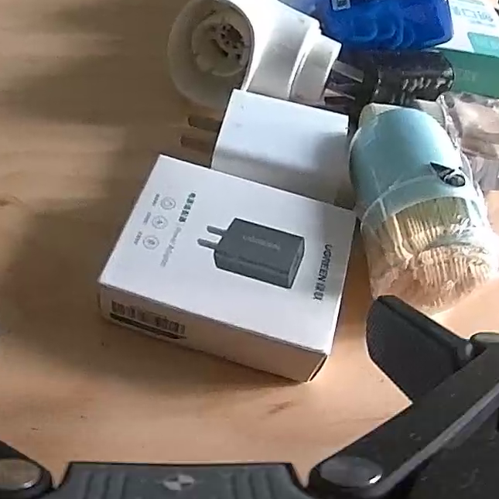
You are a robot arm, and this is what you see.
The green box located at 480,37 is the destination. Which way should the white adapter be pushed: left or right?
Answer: right
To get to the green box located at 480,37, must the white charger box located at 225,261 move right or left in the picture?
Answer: right
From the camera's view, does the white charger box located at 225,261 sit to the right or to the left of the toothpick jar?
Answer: left
